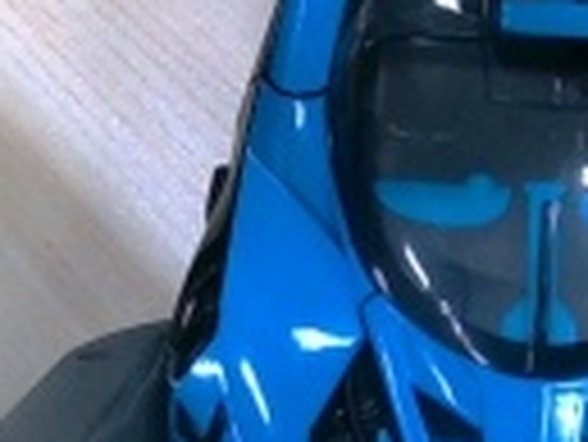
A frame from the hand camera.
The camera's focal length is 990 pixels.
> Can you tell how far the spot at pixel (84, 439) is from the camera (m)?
0.074 metres.
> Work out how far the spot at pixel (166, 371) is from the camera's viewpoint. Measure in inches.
3.3 inches.
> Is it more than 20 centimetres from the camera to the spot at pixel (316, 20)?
Nope.
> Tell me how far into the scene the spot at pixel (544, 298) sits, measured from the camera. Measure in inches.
3.5 inches.
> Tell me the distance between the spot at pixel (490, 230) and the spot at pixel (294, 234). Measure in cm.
1.9 centimetres.
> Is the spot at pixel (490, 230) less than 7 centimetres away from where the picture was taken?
Nope.
